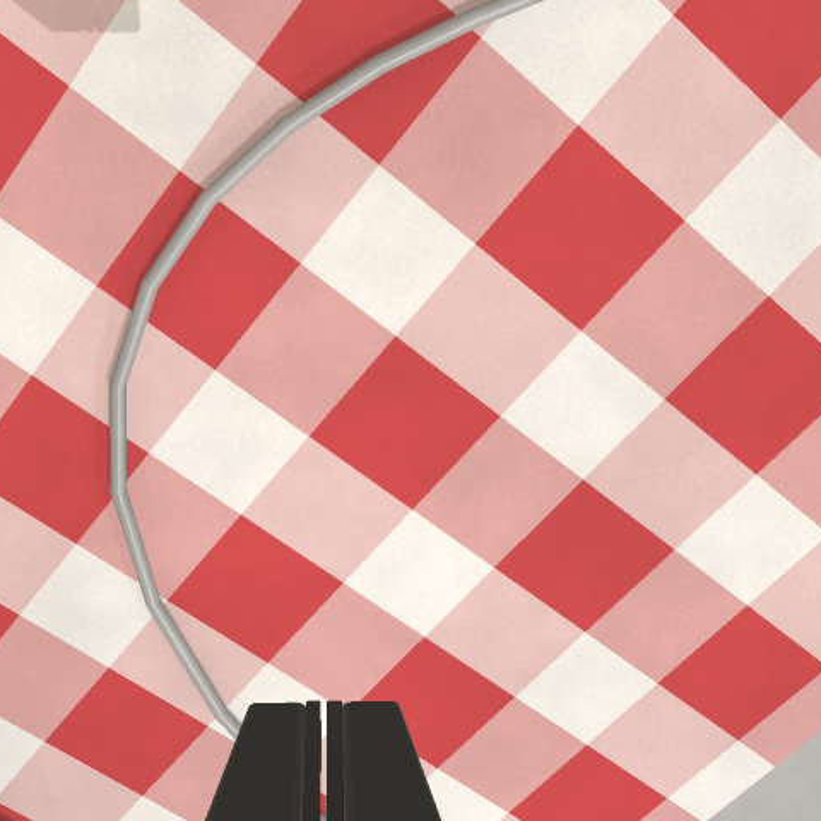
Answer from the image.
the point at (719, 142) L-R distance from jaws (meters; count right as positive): 0.08
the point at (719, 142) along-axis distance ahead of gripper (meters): 0.12
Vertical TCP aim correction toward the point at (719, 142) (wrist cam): up
